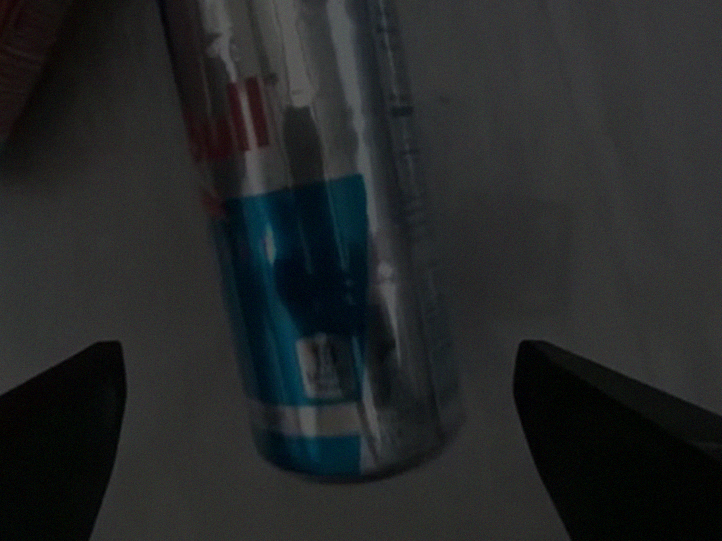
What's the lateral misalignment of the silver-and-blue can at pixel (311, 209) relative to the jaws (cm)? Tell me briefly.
Close to 0.2cm left.

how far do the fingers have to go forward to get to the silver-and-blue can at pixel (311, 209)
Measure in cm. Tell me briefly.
Still 3.1cm.

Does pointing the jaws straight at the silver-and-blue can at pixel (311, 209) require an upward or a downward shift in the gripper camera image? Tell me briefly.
Needs to go up.

